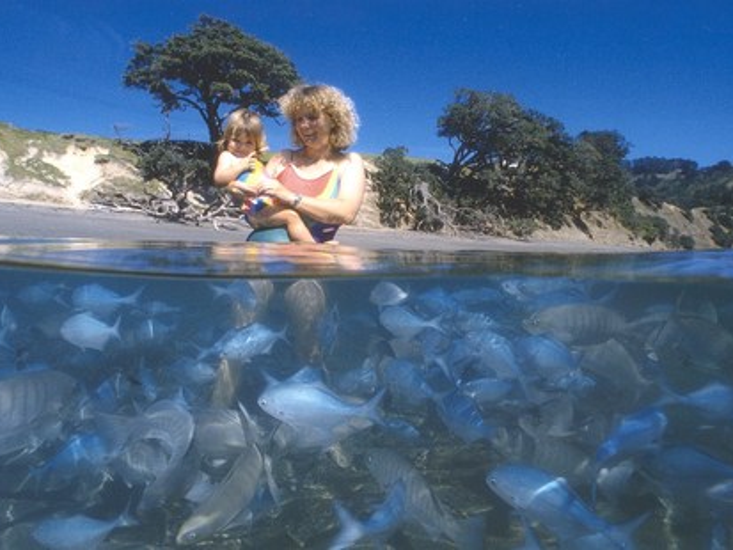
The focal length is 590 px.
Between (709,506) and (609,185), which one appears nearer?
(709,506)

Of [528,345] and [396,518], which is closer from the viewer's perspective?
[396,518]

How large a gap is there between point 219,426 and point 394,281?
5041 millimetres

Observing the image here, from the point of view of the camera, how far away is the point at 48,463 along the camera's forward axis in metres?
3.87

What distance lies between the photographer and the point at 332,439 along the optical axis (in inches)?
152

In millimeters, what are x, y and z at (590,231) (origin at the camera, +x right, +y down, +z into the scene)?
(14038, -2737, 37408)

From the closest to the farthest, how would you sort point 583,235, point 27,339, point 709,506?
point 709,506 → point 27,339 → point 583,235

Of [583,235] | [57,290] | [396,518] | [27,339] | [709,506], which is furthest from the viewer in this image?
[583,235]

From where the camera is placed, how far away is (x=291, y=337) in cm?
486

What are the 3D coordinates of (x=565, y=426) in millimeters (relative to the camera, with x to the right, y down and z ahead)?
(1632, 1247, 4888)

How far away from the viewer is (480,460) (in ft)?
18.2

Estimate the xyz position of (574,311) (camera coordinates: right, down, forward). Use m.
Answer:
(1.94, 0.34, 5.56)

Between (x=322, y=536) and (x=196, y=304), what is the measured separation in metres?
8.65

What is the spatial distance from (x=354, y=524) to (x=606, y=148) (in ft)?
135

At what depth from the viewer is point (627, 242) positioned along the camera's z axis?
3813 cm

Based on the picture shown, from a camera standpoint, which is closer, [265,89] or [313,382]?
[313,382]

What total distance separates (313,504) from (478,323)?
11.1 ft

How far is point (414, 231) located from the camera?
3042 centimetres

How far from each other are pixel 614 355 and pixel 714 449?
10.8 feet

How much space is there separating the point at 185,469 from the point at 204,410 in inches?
15.6

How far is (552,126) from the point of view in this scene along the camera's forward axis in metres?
35.5

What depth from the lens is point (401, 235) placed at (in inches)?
1101

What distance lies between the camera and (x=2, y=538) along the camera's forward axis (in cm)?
377
